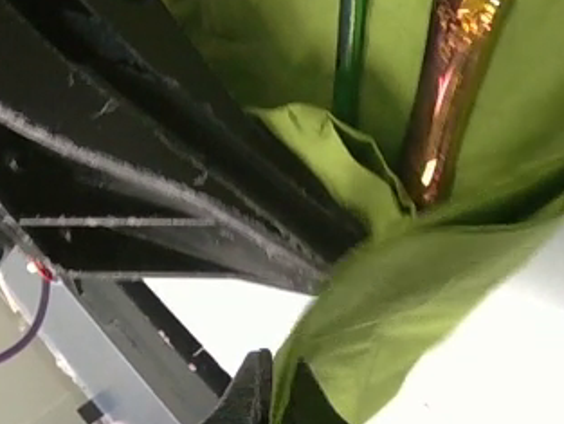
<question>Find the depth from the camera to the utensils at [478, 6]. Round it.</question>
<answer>12 centimetres.</answer>
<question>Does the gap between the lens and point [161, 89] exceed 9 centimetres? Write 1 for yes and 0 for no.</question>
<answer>1</answer>
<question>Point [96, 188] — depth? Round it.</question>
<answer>17 centimetres.</answer>
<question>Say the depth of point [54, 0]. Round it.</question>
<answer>15 centimetres.</answer>
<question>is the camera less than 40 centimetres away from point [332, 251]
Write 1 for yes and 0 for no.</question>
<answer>1</answer>
